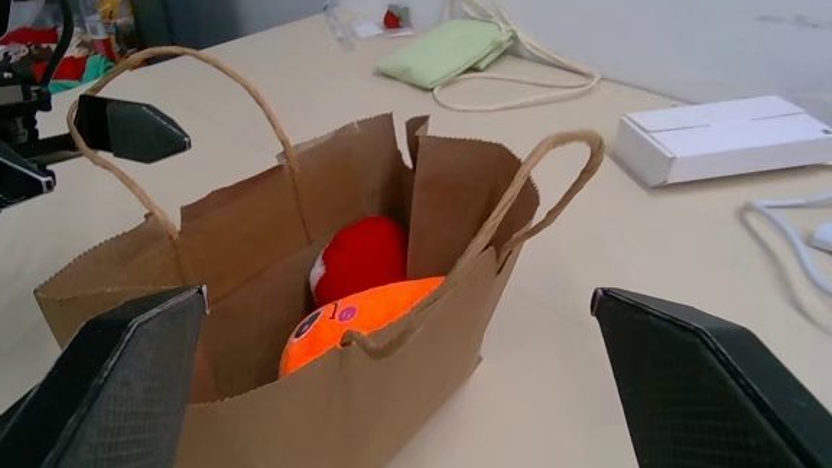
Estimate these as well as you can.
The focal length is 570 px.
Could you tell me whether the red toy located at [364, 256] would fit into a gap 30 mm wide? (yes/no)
no
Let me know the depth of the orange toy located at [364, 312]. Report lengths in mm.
The camera sees the orange toy located at [364, 312] at a depth of 260 mm.
